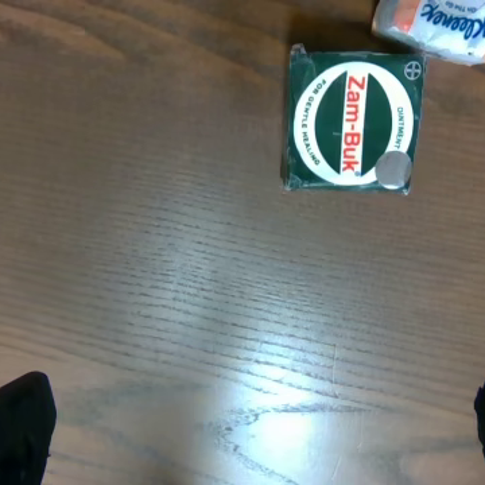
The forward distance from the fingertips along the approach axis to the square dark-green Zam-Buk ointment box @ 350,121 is 13.5 cm.
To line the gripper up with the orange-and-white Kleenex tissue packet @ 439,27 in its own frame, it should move 7.8 cm right and 7.4 cm up.
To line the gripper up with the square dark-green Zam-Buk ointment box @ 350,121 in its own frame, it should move 4.2 cm right and 3.4 cm up.
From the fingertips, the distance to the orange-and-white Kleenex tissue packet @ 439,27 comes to 17.4 cm.
